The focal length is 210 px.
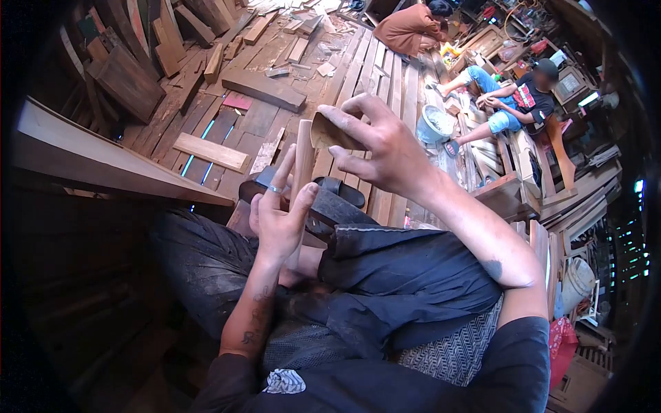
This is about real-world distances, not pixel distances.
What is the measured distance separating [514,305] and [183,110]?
1530 millimetres

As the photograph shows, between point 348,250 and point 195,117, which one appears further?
point 195,117

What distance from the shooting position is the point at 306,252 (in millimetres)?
458

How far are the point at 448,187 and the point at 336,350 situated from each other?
0.311 metres

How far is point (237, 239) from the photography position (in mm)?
474

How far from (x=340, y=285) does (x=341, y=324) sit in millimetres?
88

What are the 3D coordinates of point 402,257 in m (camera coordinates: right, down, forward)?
(0.116, 0.091, 0.349)

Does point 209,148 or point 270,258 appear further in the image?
point 209,148

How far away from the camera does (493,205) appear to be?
1.232m

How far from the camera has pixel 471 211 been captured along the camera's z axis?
0.221 meters

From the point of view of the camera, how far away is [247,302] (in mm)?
292

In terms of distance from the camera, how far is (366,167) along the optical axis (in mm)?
250

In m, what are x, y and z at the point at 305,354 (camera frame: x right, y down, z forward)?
(-0.049, 0.245, 0.279)

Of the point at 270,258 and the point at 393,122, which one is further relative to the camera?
the point at 270,258

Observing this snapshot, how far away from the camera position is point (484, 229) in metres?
0.219

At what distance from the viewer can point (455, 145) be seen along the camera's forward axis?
134.3cm

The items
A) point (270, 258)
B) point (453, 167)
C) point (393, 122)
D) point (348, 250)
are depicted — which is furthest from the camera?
point (453, 167)

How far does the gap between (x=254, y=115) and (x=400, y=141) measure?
113.5cm

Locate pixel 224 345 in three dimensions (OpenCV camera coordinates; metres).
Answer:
(-0.201, 0.256, 0.283)

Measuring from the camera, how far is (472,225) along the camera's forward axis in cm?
22.3

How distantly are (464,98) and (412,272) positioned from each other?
7.486 feet

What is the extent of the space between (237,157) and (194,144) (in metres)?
0.269

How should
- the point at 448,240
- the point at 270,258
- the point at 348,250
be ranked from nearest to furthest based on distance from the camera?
the point at 270,258 → the point at 448,240 → the point at 348,250
